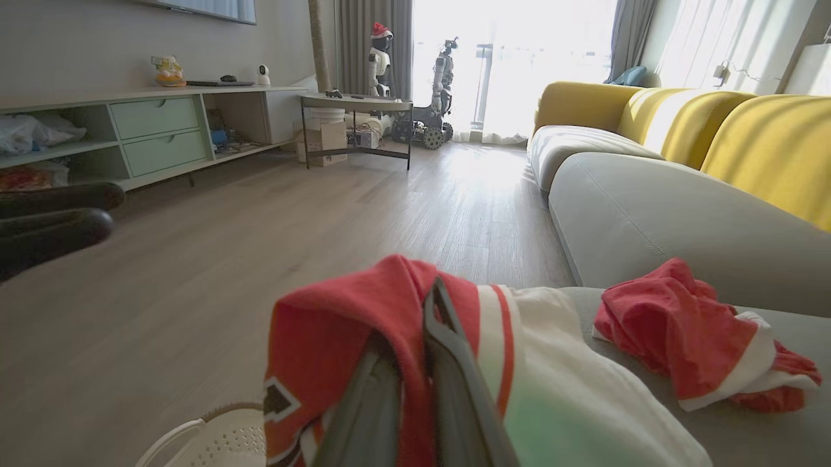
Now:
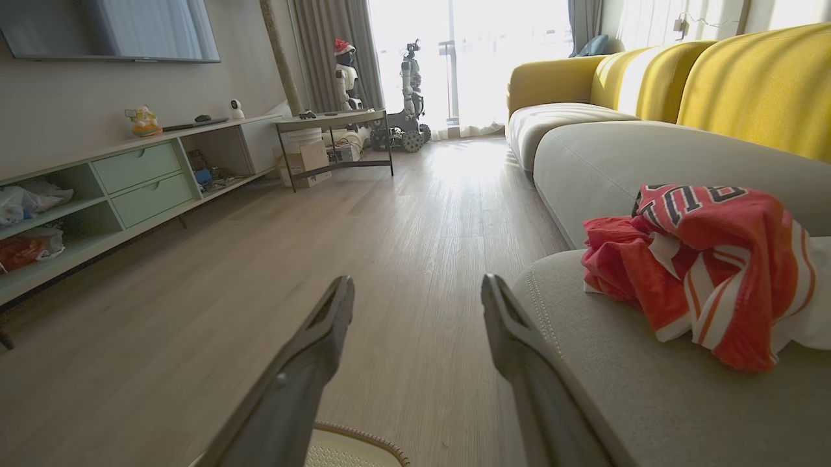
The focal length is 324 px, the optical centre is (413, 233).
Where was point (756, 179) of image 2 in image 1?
[777, 248]
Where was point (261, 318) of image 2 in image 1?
[254, 291]
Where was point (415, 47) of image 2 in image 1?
[453, 44]
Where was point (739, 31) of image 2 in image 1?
[779, 89]
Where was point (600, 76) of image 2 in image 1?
[631, 108]
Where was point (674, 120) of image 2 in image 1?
[698, 167]
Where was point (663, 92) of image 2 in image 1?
[692, 136]
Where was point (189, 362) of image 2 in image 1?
[175, 324]
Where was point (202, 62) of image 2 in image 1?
[237, 22]
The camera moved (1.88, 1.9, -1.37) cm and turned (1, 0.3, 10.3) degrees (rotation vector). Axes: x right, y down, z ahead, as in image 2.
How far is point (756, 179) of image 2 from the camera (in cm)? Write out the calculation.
Same point in image 1: (777, 248)
Lens distortion: too large to triangulate
Estimated depth ≈ 61.4 cm
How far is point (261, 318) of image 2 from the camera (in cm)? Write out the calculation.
Same point in image 1: (254, 291)
Lens distortion: small
Without the rotation = (254, 291) rotated by (-1, -0.3, -10.3) degrees = (265, 325)
Shift in y = 325 − 318 = 7 px, too small to triangulate
Estimated depth ≈ 101.3 cm
